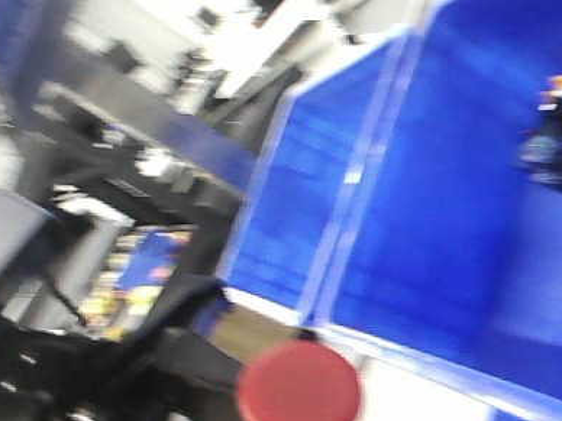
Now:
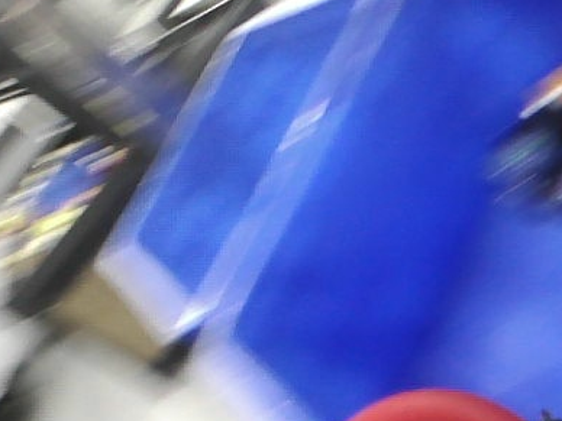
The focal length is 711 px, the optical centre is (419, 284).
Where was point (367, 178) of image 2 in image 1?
[416, 187]
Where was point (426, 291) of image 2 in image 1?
[478, 272]
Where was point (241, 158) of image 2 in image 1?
[309, 199]
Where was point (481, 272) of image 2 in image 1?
[520, 248]
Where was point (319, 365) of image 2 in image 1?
[400, 340]
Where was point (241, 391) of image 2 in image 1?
[346, 350]
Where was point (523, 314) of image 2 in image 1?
[557, 273]
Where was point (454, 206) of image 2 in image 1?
[490, 199]
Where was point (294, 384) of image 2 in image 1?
hidden
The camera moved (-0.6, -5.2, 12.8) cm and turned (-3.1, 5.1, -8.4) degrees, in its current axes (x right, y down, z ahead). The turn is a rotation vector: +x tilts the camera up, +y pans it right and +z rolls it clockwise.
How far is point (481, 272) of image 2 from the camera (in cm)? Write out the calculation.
Match in image 1: (520, 248)
Lens distortion: small
With the camera's turn undone = (520, 248) rotated by (3.1, -5.1, 8.4) degrees = (463, 220)
Parallax in y = 220 - 272 = -52 px
Pixels from centre = 220 - 284 = -64 px
Depth = (focal length × move down - pixels from centre × move ahead) / parallax = (711 × (-5.2) - (-64) × 12.8) / (-52) = (-3697.2 - (-819.2)) / (-52) = -2878 / (-52) = 55.3 cm
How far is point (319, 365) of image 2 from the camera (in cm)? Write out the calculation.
Match in image 1: (400, 340)
Lens distortion: small
With the camera's turn undone = (400, 340) rotated by (3.1, -5.1, 8.4) degrees = (331, 294)
Parallax in y = 294 - 365 = -71 px
Pixels from centre = 294 - 284 = 10 px
Depth = (focal length × move down - pixels from centre × move ahead) / parallax = (711 × (-5.2) - 10 × 12.8) / (-71) = (-3697.2 - 128) / (-71) = -3825.2 / (-71) = 53.9 cm
